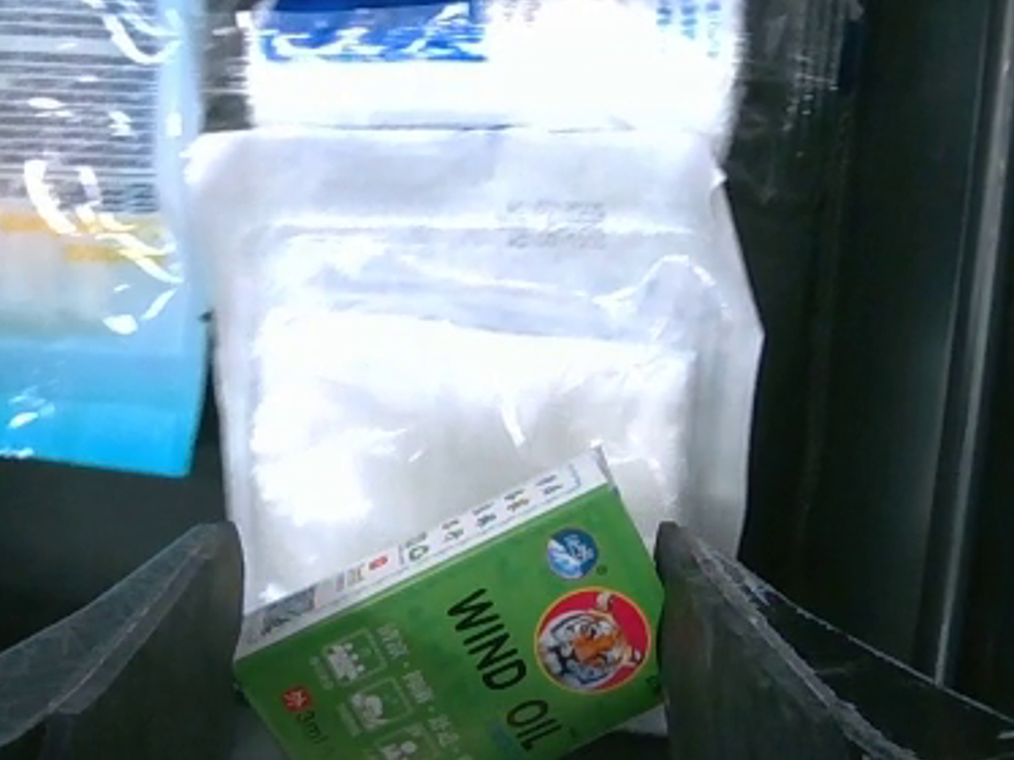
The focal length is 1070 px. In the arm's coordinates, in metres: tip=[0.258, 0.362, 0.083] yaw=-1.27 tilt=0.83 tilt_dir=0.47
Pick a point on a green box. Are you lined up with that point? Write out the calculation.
Green box: pixel (478, 650)
Going straight down, the gripper lands at: (451, 552)
Offset right in the image ≈ 0.006 m
Offset up in the image ≈ -0.010 m
Image right, in the arm's axes = (cos(yaw), sin(yaw)) = (cos(-1.27), sin(-1.27)) = (0.296, -0.955)
Image up, in the arm's axes = (-sin(yaw), cos(yaw)) = (0.955, 0.296)
Move = offset right × image right + offset up × image up = 0.006 × (0.296, -0.955) + (-0.010) × (0.955, 0.296) = (-0.008, -0.009) m
New position = tip + move = (0.258, 0.362) + (-0.008, -0.009) = (0.250, 0.353) m
Length of the move = √((-0.008)² + (-0.009)²) = 0.012 m
Lined up (within 0.02 m)? 0.012 < 0.02, so yes
